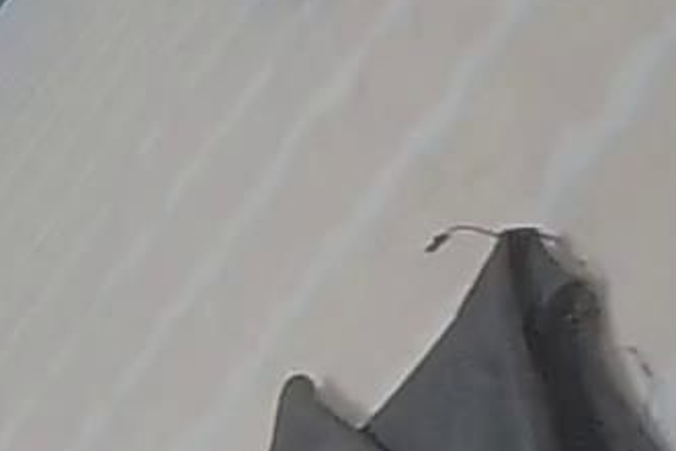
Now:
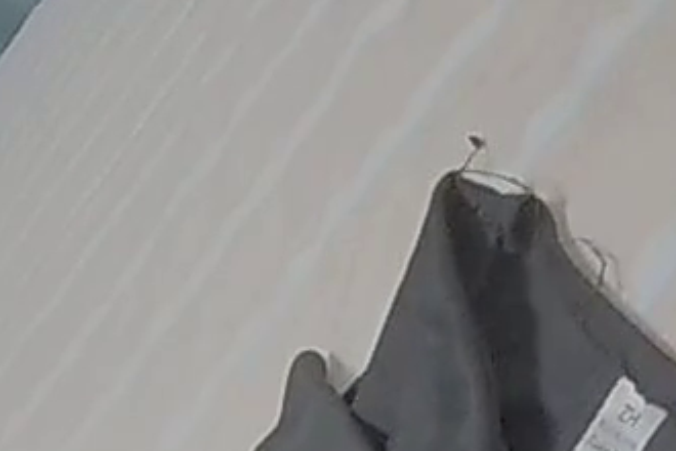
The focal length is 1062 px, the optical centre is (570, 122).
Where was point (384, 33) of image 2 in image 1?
[331, 120]
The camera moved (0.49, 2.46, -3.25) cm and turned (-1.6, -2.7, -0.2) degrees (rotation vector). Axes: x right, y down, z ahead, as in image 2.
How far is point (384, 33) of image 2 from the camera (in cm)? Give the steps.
Same point in image 1: (331, 120)
Lens distortion: small
Without the rotation = (331, 120) rotated by (1.6, 2.7, 0.2) degrees = (383, 90)
Shift in y = 90 - 33 = 57 px
Pixels from centre = 90 - 122 = -32 px
Depth = (focal length · move down - pixels from centre · move ahead) / shift = (1062 · 2.46 - (-32) · (-3.25)) / 57 = (2612.52 - 104) / 57 = 2508.52 / 57 = 44.0 cm
